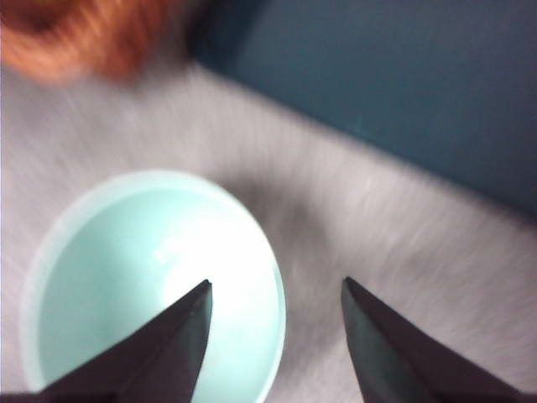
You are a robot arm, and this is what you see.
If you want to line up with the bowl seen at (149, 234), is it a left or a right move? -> left
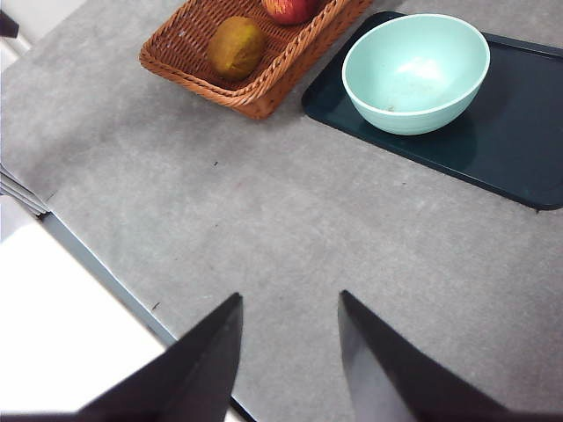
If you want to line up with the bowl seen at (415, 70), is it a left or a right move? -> right
